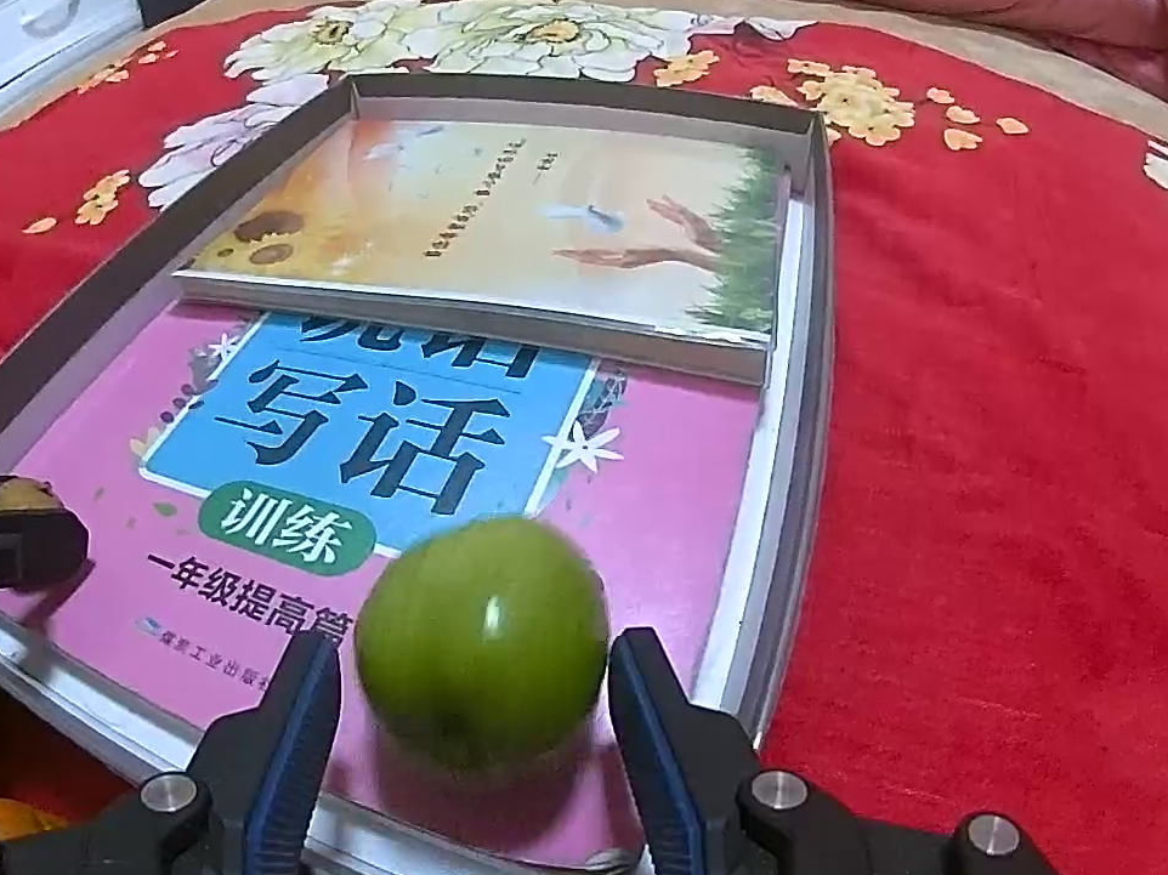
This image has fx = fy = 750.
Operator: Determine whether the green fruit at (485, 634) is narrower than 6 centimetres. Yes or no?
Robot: yes
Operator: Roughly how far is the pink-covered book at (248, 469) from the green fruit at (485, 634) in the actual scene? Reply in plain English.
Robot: Around 11.8 centimetres, point to point.
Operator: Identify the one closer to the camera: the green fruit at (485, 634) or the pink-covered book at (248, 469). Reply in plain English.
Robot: Should be the green fruit.
